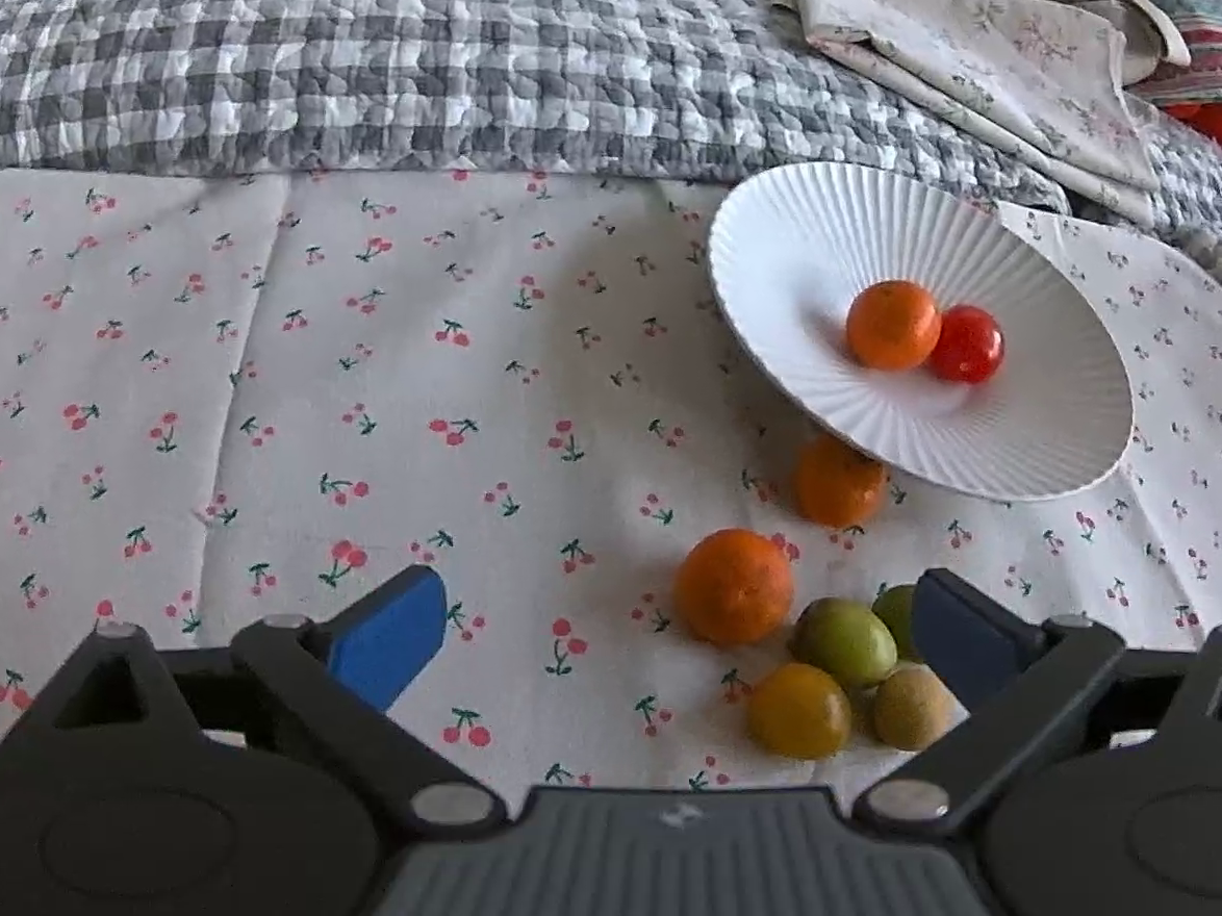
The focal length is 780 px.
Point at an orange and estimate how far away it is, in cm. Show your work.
Position in the image: (894, 326)
Edge pixels: (893, 280), (893, 370)
Apparent size = 370 − 280 = 90 px
Actual size ≈ 3.9 cm
Distance from the camera = focal length × actual size ÷ apparent size = 780 × 3.9 ÷ 90 = 33.8 cm
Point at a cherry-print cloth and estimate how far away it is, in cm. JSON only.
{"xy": [195, 410], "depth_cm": 25.1}
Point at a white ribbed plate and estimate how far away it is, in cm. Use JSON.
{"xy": [802, 236], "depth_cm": 36.7}
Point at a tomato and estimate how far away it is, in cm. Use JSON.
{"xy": [969, 349], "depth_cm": 33.8}
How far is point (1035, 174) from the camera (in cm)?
47.2
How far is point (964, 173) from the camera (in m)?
0.459
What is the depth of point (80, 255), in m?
0.281
